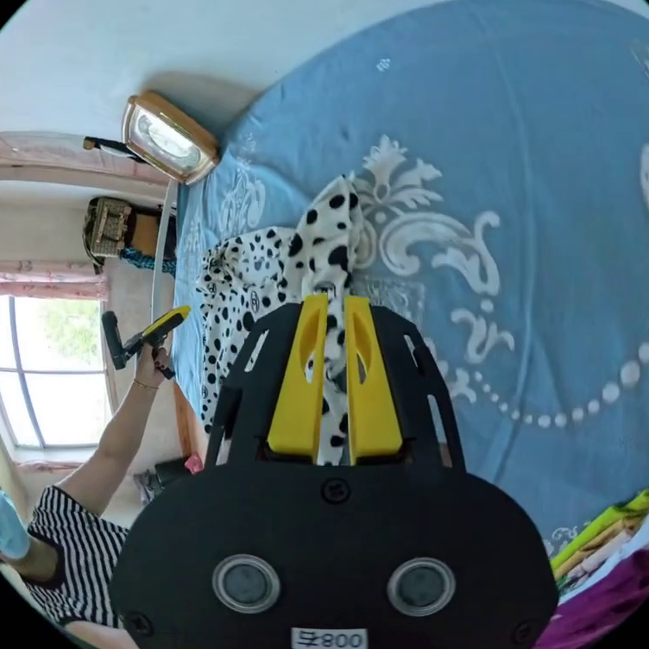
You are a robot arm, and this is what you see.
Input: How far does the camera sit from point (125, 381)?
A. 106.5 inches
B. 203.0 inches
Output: A
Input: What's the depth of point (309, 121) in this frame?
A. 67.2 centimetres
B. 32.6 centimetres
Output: B
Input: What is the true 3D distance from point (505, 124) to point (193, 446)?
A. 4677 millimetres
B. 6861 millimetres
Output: A
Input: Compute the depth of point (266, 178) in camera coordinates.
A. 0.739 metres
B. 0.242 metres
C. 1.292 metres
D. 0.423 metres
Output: D
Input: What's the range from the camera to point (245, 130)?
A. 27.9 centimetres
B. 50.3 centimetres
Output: B
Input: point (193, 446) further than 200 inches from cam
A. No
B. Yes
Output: A
